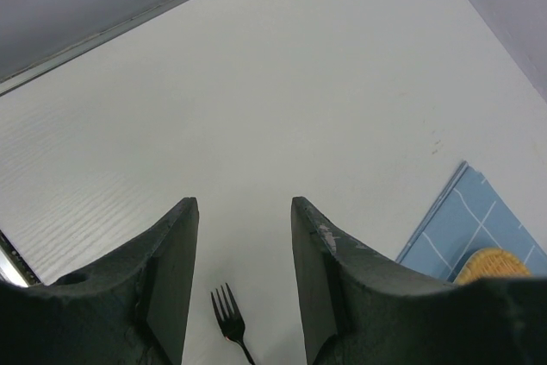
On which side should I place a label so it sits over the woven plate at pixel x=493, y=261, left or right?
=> right
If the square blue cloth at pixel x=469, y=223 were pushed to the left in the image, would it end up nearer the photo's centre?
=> yes
